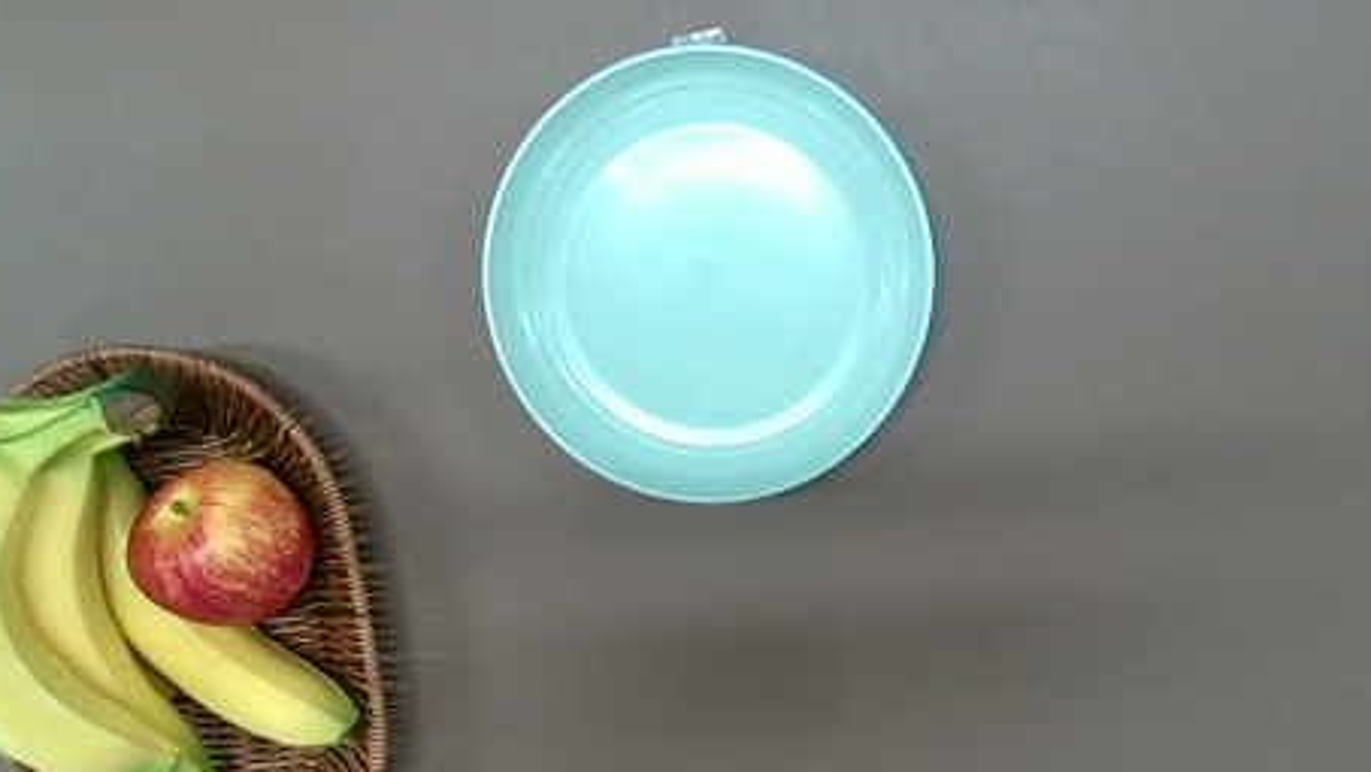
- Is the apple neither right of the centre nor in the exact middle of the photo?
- yes
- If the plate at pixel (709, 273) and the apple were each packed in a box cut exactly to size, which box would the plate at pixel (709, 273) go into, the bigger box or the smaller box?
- the bigger box
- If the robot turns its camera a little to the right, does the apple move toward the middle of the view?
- no
